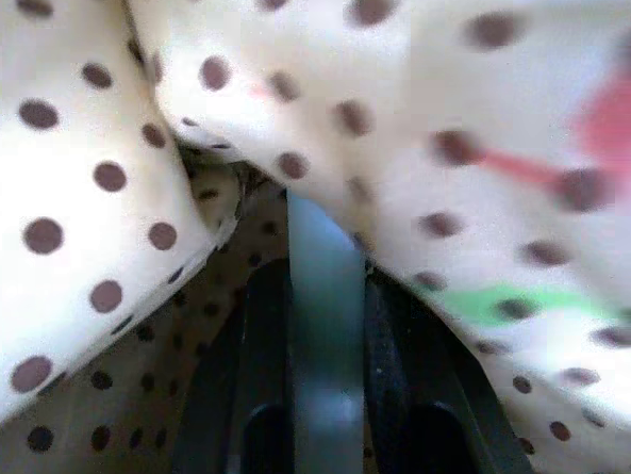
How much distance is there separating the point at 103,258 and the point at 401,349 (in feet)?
0.16

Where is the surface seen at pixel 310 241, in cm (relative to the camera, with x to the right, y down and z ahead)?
(-0.1, 0.1, 7.8)

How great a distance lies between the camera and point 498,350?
0.233 feet

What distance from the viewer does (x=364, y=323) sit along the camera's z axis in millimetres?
83

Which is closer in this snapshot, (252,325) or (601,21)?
(601,21)

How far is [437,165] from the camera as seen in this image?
57mm

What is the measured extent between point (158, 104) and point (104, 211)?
0.02 m

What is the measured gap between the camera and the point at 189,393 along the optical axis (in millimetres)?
61

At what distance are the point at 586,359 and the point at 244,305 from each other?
5.5 centimetres

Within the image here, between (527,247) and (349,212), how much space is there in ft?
0.09

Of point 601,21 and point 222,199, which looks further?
point 222,199

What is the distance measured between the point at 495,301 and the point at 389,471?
0.108 feet

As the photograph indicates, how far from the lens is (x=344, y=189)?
2.59 inches

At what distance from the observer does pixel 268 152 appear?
66mm

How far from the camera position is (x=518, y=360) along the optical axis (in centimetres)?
7.1

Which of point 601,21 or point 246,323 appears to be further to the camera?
point 246,323

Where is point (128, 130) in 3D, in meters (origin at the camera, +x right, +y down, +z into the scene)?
(-0.028, -0.016, 0.062)

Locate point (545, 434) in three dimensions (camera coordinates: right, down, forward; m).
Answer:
(0.049, 0.042, 0.090)

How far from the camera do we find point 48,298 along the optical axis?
0.190 ft

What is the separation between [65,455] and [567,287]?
0.09 m

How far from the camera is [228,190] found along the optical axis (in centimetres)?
8.6
